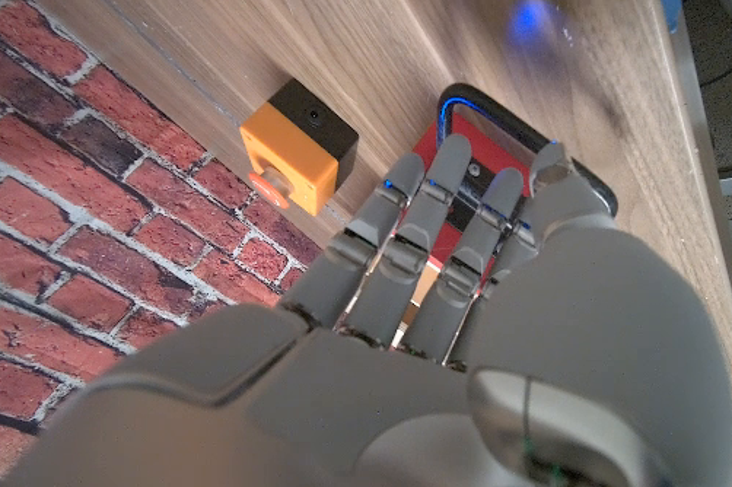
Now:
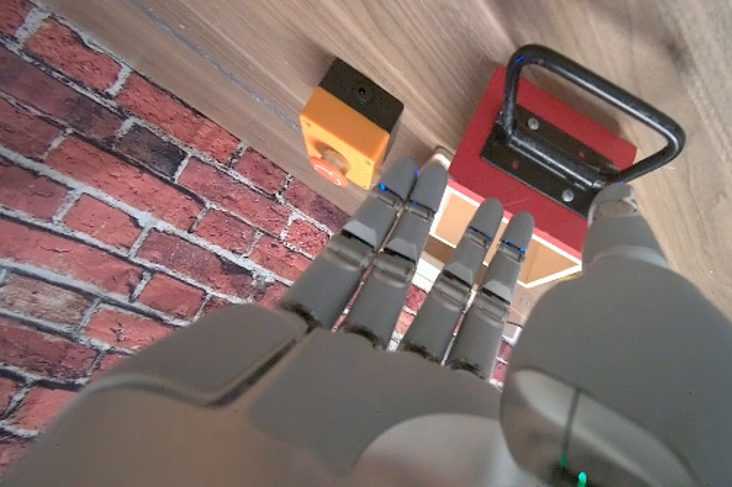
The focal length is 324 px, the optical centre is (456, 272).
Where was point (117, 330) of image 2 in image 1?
[11, 333]
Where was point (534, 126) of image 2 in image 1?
[475, 172]
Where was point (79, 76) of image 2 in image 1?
[37, 58]
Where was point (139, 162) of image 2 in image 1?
[84, 154]
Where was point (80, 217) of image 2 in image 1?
out of view
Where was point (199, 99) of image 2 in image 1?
[164, 102]
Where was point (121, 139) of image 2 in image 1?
[70, 128]
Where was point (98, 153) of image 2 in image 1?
[38, 138]
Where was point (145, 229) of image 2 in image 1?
[75, 225]
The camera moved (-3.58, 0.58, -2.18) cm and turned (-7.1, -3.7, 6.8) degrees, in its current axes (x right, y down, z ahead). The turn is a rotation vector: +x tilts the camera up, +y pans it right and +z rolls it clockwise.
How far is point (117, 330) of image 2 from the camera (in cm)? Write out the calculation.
In image 1: (11, 333)
Lens distortion: small
Without the rotation = (11, 333) rotated by (7.1, 3.7, -6.8) degrees = (82, 335)
Shift in x = 82 - 117 = -35 px
Pixels from centre = 82 - 456 = -374 px
Depth = (focal length × move right - pixels from centre × move ahead) / shift = (324 × (-3.58) - (-374) × (-2.18)) / (-35) = (-1159.92 - 815.32) / (-35) = -1975.24 / (-35) = 56.4 cm
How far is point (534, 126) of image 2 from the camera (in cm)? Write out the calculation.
In image 1: (475, 172)
Lens distortion: small, but non-square pixels can throw off triangulation
Depth by eye ≈ 21.4 cm
